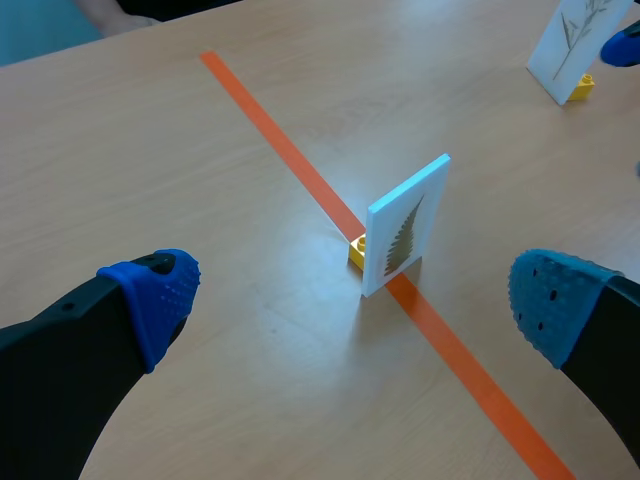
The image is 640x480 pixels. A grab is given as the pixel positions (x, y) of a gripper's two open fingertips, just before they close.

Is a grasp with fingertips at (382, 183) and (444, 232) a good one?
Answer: Yes

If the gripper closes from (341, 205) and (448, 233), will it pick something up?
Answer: Yes

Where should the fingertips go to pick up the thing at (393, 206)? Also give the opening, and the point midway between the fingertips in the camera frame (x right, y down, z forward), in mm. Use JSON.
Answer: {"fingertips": [[353, 249], [453, 185]], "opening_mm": 85, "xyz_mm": [52, -20, 248]}

